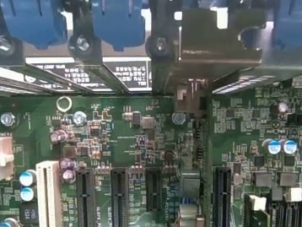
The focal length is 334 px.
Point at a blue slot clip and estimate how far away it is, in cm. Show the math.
Pixel: (34, 14)
Opposite edges: (5, 22), (62, 16)
Apparent size = √((62 − 5)² + (22 − 16)²) = 57 px
Physical size ≈ 1.2 cm
Distance from the camera = focal length × physical size ÷ apparent size = 334 × 1.2 ÷ 57 = 7.0 cm
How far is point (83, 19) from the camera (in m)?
0.082
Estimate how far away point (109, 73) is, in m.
0.111
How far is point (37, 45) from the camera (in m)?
0.079
